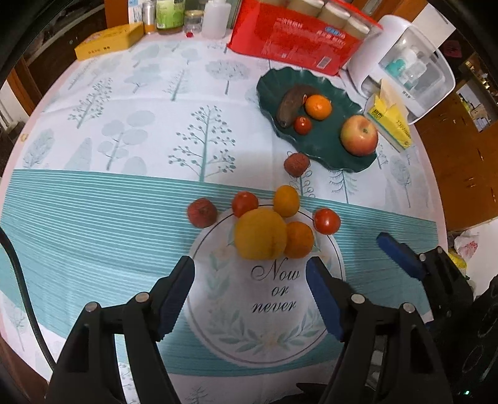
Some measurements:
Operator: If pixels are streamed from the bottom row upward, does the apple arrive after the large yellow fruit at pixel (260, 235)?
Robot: Yes
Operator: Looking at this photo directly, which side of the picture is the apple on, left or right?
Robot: Right
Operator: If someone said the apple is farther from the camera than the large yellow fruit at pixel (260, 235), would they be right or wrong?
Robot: Right
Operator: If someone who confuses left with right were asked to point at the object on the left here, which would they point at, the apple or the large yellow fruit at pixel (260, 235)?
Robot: The apple
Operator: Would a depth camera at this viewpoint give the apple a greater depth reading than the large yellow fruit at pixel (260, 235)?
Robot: Yes
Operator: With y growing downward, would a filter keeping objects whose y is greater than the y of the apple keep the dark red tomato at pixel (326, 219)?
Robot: Yes
